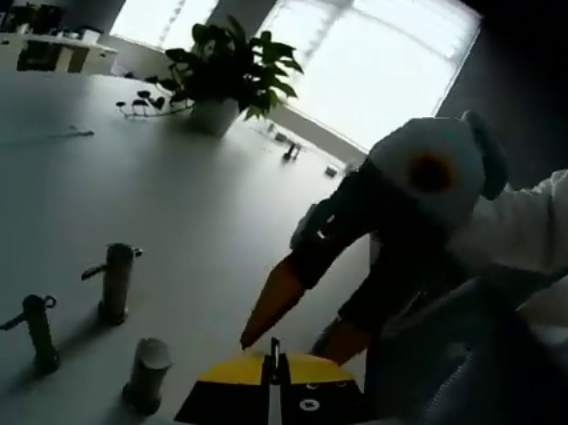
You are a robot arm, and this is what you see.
<question>Compute the depth of the point at (272,308) in camera coordinates.</question>
<answer>14.4 cm.</answer>
<question>How far from the camera would you say the point at (220,373) is?</question>
<answer>8.9 cm.</answer>
<question>depth from camera for the point at (298,245)</question>
<answer>16.8 cm.</answer>
<question>Order the point at (306,51) and the point at (258,152) by distance to the camera: which is closest?</question>
<answer>The point at (258,152).</answer>
<question>Which lies at the greater depth: the point at (230,116) or the point at (318,309)?</question>
<answer>The point at (230,116).</answer>
<question>How far apart are the point at (298,245) and the point at (306,51) in real space, point to point?</question>
<answer>257.0 cm.</answer>
